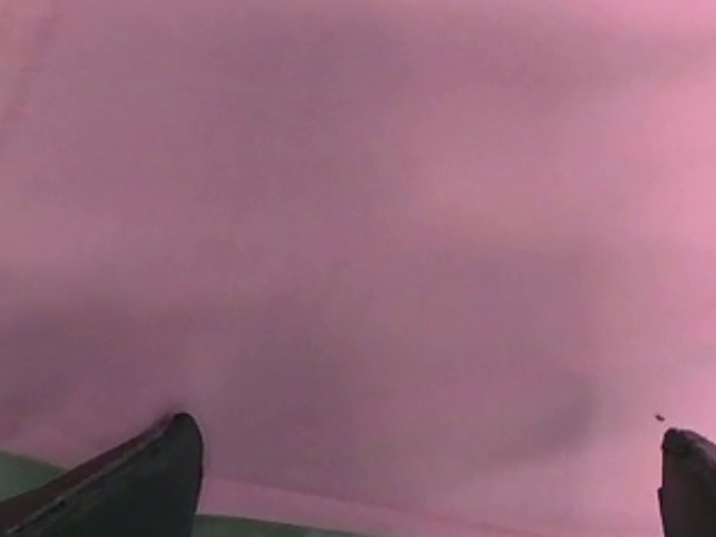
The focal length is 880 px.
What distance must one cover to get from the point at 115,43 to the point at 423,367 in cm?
7.7

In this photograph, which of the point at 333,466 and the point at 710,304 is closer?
the point at 333,466

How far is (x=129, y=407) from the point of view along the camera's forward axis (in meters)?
0.152

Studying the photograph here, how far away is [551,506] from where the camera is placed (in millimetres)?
185

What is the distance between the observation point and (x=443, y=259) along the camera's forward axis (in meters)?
0.165

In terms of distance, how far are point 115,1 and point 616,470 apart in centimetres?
13.6

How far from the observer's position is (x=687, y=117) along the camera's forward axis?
178mm

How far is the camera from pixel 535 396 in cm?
17.9

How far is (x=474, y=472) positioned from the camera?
0.581 feet

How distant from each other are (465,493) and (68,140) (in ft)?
0.327

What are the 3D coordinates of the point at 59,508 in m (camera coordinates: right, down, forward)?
(-0.035, 0.029, 0.107)

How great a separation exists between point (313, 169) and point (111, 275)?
0.123 ft

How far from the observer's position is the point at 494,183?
0.544ft

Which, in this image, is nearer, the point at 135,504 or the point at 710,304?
the point at 135,504

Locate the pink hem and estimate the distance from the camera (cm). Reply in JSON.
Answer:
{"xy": [418, 511], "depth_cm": 17.5}

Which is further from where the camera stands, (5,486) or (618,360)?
(618,360)

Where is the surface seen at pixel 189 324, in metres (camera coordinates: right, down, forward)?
(-0.028, 0.010, 0.153)

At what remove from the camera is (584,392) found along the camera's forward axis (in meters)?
0.182
